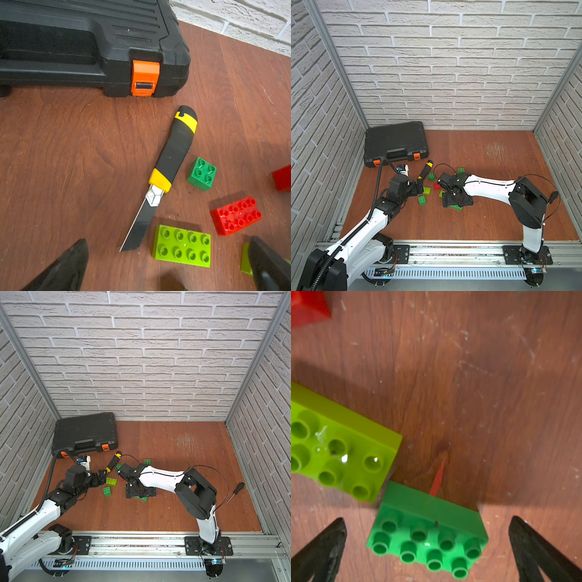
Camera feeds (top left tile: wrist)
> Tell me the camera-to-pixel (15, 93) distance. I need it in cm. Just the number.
24.9
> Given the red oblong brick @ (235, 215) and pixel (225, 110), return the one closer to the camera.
red oblong brick @ (235, 215)
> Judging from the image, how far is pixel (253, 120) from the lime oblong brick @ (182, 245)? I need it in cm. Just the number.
26.6
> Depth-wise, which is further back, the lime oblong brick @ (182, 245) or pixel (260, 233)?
pixel (260, 233)
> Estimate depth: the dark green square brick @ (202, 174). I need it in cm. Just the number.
21.1
